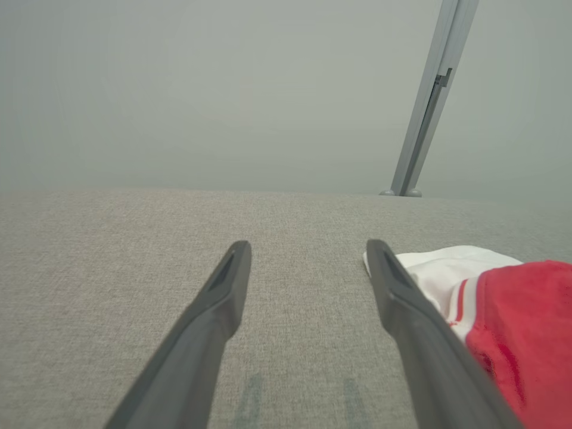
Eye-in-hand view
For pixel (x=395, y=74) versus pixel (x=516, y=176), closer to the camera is pixel (x=395, y=74).
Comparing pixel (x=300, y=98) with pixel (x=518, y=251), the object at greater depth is pixel (x=300, y=98).
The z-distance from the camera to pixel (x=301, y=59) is 21 in.
